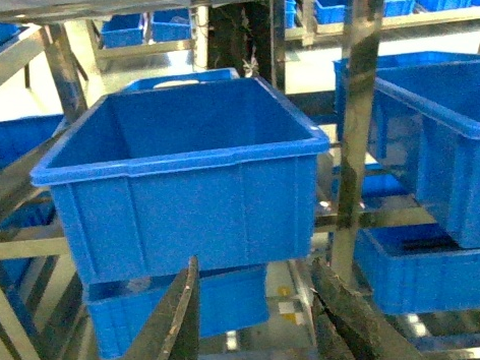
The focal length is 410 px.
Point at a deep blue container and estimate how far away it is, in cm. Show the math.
Pixel: (160, 178)
Edges: (53, 195), (316, 163)
Span in pixels = sqrt((316 - 53)^2 + (195 - 163)^2) = 265 px
Real span: about 30.9 cm
Distance = focal length * real span / span in pixels = 410 * 30.9 / 265 = 47.8 cm
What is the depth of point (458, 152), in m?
0.516
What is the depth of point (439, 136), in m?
0.556
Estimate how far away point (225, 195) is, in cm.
49.4
